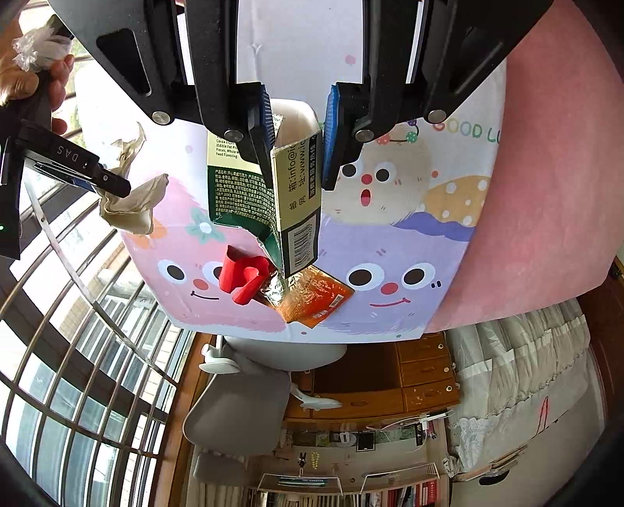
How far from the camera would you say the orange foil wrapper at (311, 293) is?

The orange foil wrapper at (311, 293) sits about 411 millimeters away.

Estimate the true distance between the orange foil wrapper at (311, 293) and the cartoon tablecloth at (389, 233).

roughly 168 millimeters

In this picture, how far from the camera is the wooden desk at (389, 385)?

Close to 1156 millimeters.

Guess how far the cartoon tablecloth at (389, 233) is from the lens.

The camera is 356 millimeters from the cartoon tablecloth at (389, 233).

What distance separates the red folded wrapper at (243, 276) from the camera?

It's 391 millimeters away.

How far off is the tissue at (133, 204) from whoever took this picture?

Roughly 204 millimeters.

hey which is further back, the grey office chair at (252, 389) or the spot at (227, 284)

The grey office chair at (252, 389) is further.

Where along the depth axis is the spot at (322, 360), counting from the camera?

1043 millimeters, roughly.

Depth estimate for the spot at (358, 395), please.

Depth: 1110 millimeters.

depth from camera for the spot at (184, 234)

The camera is 388 millimeters from the spot at (184, 234).

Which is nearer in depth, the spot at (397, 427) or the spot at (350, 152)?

The spot at (350, 152).

